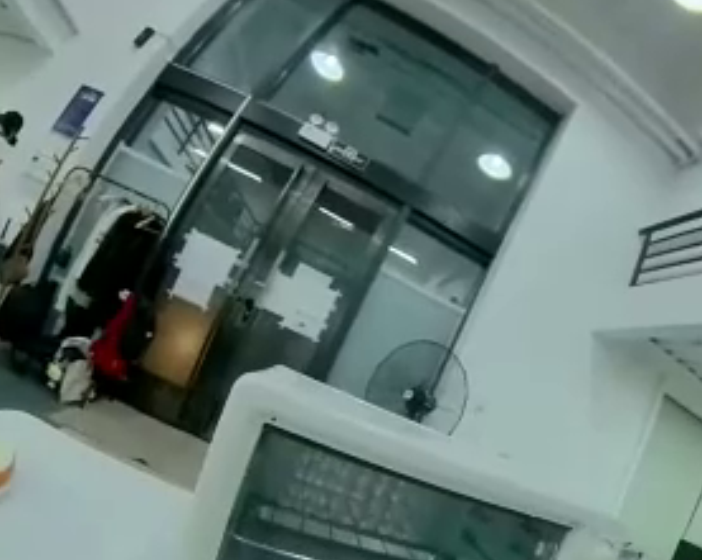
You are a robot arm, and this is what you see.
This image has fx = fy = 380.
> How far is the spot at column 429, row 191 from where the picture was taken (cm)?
345 cm
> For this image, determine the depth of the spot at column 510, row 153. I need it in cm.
363 cm
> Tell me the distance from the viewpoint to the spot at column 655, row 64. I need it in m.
2.95 m
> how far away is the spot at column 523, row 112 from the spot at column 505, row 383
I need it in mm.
2814 mm
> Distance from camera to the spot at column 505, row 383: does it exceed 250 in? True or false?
False
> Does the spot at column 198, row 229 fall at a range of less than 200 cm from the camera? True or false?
False
